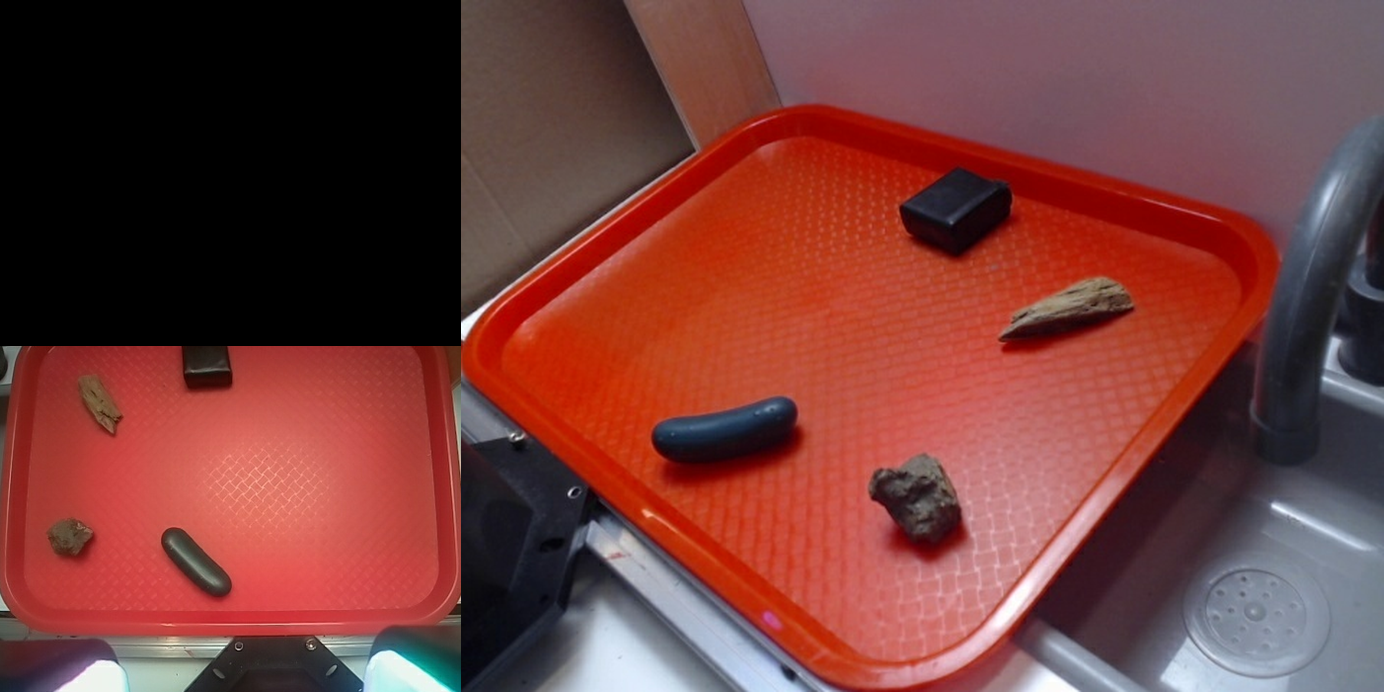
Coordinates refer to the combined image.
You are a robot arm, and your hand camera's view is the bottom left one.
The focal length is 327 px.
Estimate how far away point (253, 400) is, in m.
0.31
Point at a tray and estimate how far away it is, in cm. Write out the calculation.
Location: (231, 617)
Edges: (3, 471), (458, 471)
Apparent span = 458 - 3 = 455 px
True span ≈ 41.8 cm
Distance from the camera = focal length × true span / apparent span = 327 × 41.8 / 455 = 30.0 cm
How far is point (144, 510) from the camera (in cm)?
29.8
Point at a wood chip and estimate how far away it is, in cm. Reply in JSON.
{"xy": [100, 401], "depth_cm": 30.1}
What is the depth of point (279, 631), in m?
0.27
